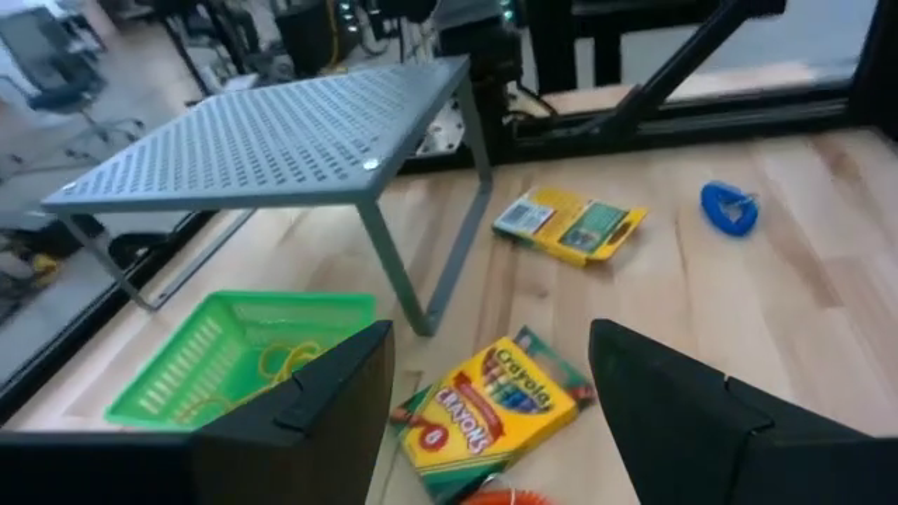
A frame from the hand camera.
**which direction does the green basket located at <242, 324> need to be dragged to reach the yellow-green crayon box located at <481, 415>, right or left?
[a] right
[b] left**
a

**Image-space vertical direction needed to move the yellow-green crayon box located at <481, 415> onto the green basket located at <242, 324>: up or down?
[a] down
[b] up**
b

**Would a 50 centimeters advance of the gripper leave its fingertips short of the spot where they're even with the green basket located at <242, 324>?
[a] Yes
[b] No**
b

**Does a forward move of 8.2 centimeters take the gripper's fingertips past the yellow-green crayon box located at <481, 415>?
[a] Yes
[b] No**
b

